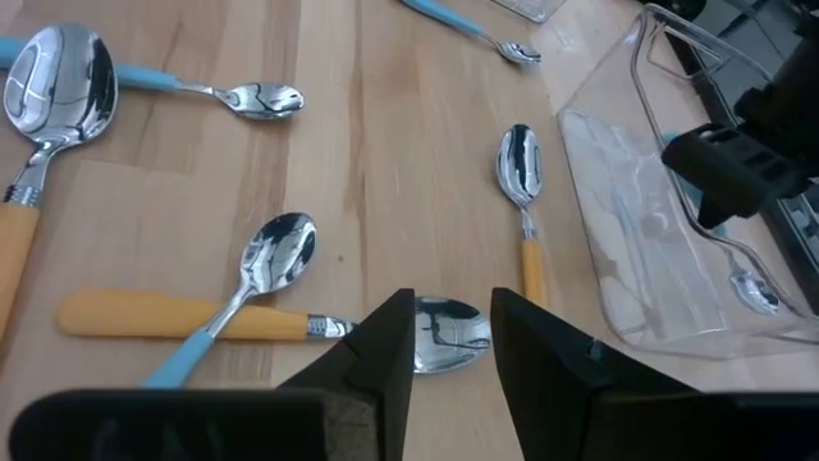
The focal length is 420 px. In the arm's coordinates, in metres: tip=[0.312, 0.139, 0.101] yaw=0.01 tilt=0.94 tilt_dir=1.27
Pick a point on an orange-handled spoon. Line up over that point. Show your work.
Orange-handled spoon: pixel (193, 314)
Spot straight below the gripper: (344, 375)
Error right in the picture ≈ -0.071 m
Error up in the picture ≈ 0.018 m
Picture right, in the arm's axes = (cos(yaw), sin(yaw)) = (cos(0.01), sin(0.01)) = (1.000, 0.010)
Picture up, in the arm's axes = (-sin(yaw), cos(yaw)) = (-0.010, 1.000)
Move = error right · picture right + error up · picture up = -0.071 · (1.000, 0.010) + 0.018 · (-0.010, 1.000) = (-0.071, 0.017) m
New position = tip + move = (0.312, 0.139) + (-0.071, 0.017) = (0.241, 0.156) m
Length of the move = √((-0.071)² + 0.017²) = 0.073 m
Lined up to begin with (within 0.02 m)? 0.073 ≥ 0.02, so no
